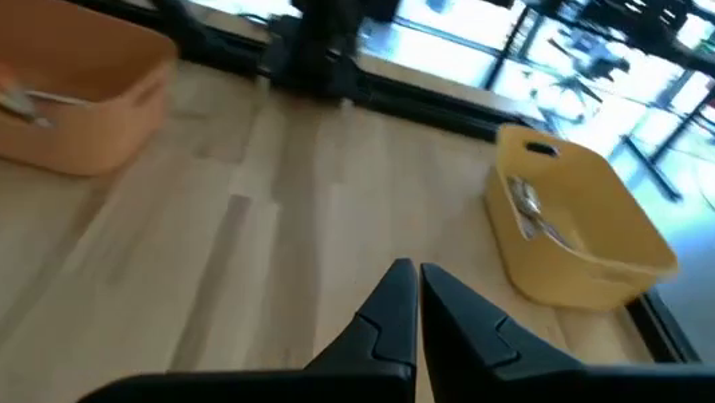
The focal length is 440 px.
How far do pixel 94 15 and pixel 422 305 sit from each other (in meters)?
0.450

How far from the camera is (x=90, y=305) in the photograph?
0.943 ft

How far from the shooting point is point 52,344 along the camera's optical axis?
0.264 metres

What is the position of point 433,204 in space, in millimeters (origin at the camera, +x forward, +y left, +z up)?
(470, -83, -3)

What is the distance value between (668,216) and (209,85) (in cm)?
285.7

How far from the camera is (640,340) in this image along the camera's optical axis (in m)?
0.399

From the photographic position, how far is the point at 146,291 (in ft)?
1.000

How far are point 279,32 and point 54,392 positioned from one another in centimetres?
50.2

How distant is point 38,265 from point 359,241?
235 mm

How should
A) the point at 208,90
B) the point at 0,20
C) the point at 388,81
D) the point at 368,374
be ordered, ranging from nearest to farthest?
the point at 368,374 < the point at 0,20 < the point at 208,90 < the point at 388,81

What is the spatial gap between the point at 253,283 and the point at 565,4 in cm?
225.9

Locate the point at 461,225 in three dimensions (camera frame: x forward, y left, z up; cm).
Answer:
(45.5, -11.1, -2.6)

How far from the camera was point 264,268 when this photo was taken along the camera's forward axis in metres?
0.347

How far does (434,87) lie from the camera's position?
2.285 feet

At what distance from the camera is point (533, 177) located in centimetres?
52.8

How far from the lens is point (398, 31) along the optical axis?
11.150 ft

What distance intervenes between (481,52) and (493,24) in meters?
0.237

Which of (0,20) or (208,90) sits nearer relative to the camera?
(0,20)

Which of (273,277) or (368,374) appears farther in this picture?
(273,277)

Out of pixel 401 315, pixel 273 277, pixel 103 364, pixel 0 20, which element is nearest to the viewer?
pixel 401 315

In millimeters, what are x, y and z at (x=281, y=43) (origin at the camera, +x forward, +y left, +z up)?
(583, 99, 210)

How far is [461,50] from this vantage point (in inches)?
134.69

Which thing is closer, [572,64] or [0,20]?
[0,20]
